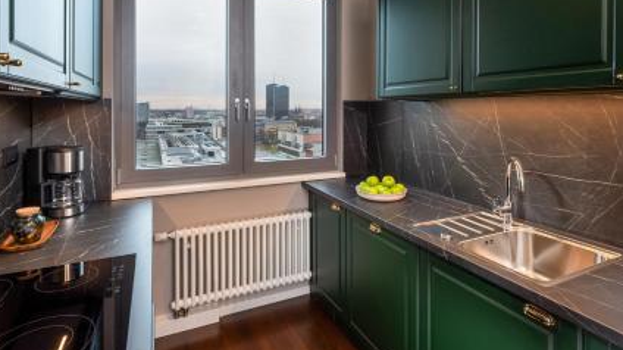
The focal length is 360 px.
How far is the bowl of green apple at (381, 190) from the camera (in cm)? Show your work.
Endpoints: (355, 189), (408, 189)
Actual size: about 30.7 cm
Size in the image = 408 - 355 = 53 px
Distance = focal length * actual size / size in the image = 360 * 30.7 / 53 = 208.5 cm
